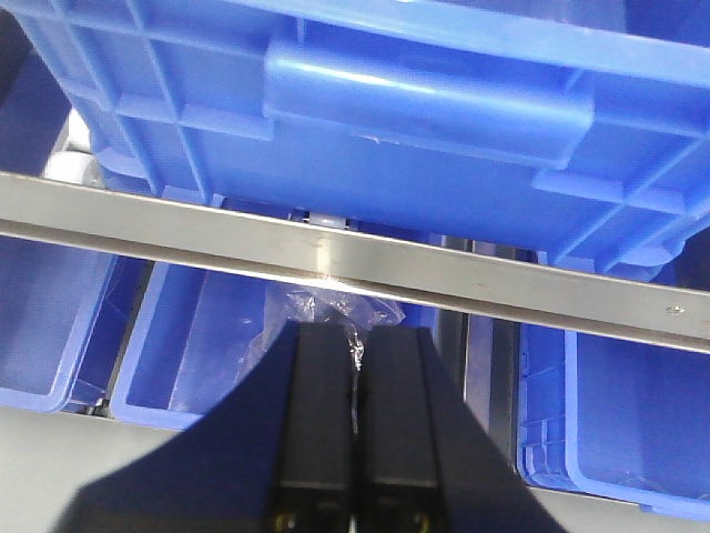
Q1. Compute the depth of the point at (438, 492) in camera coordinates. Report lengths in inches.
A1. 3 inches

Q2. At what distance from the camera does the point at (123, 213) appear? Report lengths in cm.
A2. 32 centimeters

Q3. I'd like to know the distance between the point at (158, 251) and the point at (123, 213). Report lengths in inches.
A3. 2 inches

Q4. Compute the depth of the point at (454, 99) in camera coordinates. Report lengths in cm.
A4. 17 centimeters

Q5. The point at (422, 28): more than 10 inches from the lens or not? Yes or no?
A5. no

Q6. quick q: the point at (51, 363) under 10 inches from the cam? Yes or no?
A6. no

